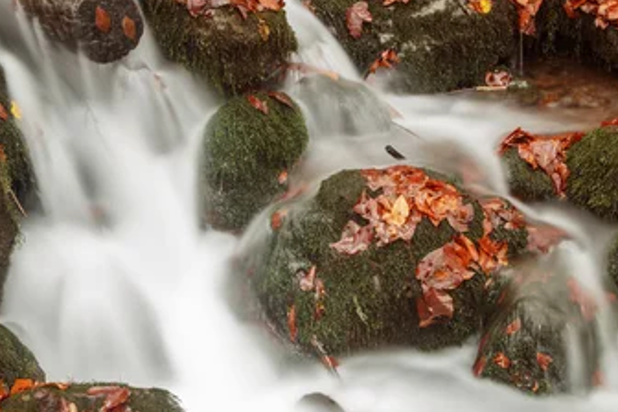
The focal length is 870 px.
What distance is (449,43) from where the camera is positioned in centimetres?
785

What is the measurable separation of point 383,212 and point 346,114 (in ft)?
5.16

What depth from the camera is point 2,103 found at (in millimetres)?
6042

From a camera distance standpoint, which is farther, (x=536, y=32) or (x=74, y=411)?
(x=536, y=32)

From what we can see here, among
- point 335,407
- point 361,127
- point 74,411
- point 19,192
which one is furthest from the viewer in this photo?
point 361,127

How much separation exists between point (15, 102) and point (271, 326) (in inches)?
93.6

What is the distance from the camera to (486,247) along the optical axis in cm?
569

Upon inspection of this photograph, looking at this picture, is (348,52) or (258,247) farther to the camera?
(348,52)

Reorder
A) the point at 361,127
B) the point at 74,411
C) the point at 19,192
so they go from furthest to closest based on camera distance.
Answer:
the point at 361,127, the point at 19,192, the point at 74,411

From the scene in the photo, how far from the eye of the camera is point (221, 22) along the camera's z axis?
6.60 meters

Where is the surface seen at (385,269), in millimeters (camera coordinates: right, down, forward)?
(488, 405, 5504)

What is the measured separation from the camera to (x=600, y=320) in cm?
550

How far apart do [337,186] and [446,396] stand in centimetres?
156

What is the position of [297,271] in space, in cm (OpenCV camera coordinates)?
(-8, 43, 567)

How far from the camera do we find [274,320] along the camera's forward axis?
576 cm

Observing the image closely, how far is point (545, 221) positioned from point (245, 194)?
2.17m

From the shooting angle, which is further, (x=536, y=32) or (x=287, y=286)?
(x=536, y=32)

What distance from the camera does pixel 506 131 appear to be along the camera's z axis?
7148 mm

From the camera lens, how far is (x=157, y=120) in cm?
670

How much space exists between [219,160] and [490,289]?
7.05 feet

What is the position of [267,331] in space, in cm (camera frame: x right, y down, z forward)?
(-27, 84, 576)

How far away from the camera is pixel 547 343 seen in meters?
5.30

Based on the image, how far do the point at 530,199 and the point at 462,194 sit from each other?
79cm
